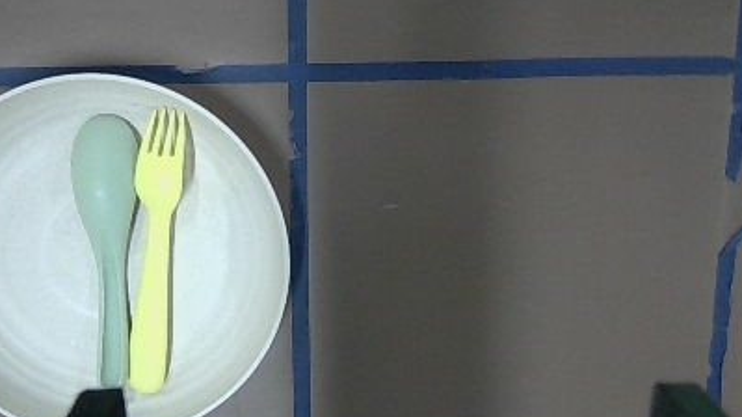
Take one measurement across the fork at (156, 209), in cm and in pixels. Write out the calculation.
Actual size: about 15.6 cm
Edge pixels: (142, 392), (164, 108)
Size in pixels = sqrt((164 - 142)^2 + (392 - 108)^2) = 285 px
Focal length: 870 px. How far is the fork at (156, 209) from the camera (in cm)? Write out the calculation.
Distance = focal length * actual size / size in pixels = 870 * 15.6 / 285 = 47.6 cm
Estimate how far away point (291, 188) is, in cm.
47.4
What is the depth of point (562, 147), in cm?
47.0
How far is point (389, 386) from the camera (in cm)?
49.9
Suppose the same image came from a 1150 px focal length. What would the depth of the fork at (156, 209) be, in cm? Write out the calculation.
Distance = focal length * actual size / size in pixels = 1150 * 15.6 / 285 = 62.9 cm
